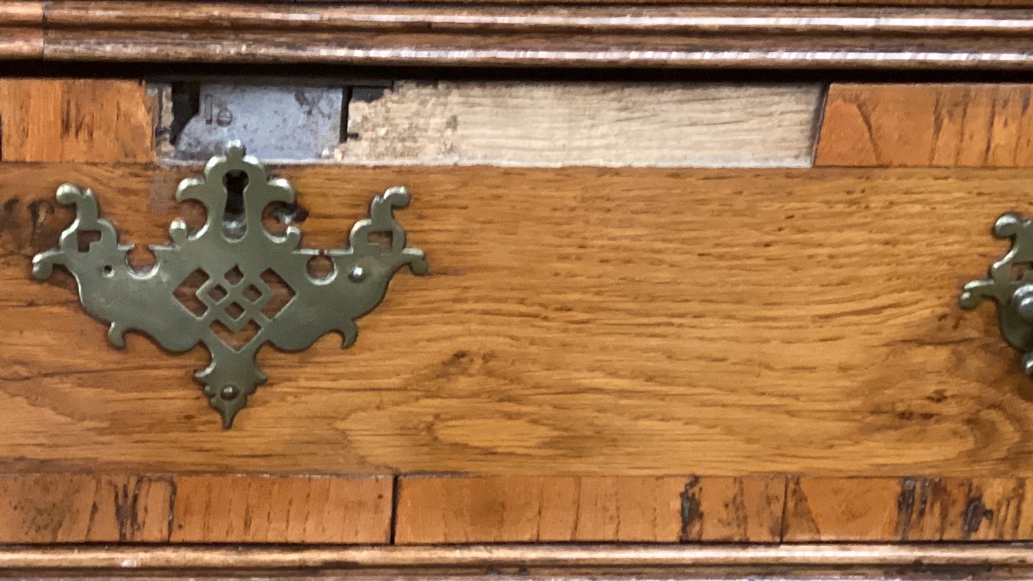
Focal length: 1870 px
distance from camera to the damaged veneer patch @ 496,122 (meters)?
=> About 0.500 meters
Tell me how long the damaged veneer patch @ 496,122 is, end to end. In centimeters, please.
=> About 17.5 centimeters
